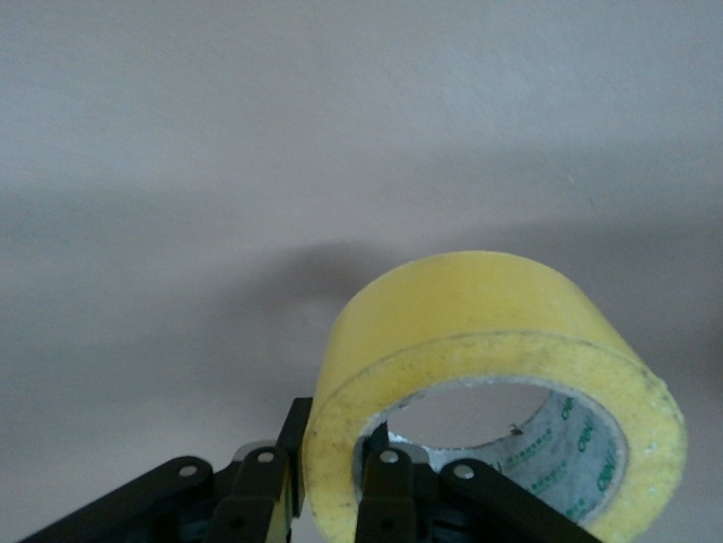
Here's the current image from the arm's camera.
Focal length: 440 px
**Question:** So how far away from us is the surface at <318, 490> in this picture?
**Answer:** It's 125 millimetres away.

**Question:** How much extra depth does the surface at <691, 242> have over the surface at <99, 151>?
**Answer:** Close to 61 millimetres.

**Question:** Is the surface at <550, 439> nearer to the point the photo was taken from than the surface at <26, 391>? (Y/N)
**Answer:** Y

**Question:** Distance of the surface at <227, 60> from the lens?
**Answer:** Roughly 215 millimetres.

**Question:** What's the camera's distance to the surface at <362, 474>?
**Answer:** Roughly 125 millimetres.

**Question:** Not the pixel distance, the real one: how far is the surface at <362, 474> from the surface at <26, 391>?
**Answer:** Just about 225 millimetres.

